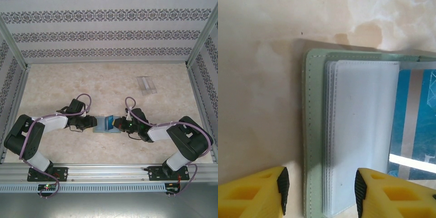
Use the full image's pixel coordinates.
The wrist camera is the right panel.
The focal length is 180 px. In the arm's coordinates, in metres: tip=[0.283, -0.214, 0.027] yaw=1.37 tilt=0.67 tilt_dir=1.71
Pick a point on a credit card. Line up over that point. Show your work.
Credit card: at (432, 123)
Spot straight below the gripper: (313, 169)
Error right in the image ~ 0.084 m
Error up in the image ~ 0.017 m
Image right, in the arm's axes = (cos(yaw), sin(yaw)) = (cos(1.37), sin(1.37)) = (0.199, 0.980)
Image up, in the arm's axes = (-sin(yaw), cos(yaw)) = (-0.980, 0.199)
Move = error right * image right + error up * image up = 0.084 * (0.199, 0.980) + 0.017 * (-0.980, 0.199) = (0.000, 0.086) m
New position = tip + move = (0.283, -0.214) + (0.000, 0.086) = (0.283, -0.128) m
Distance to move = sqrt(0.000**2 + 0.086**2) = 0.086 m
Lined up before the move (within 0.02 m)? 0.086 >= 0.02, so no
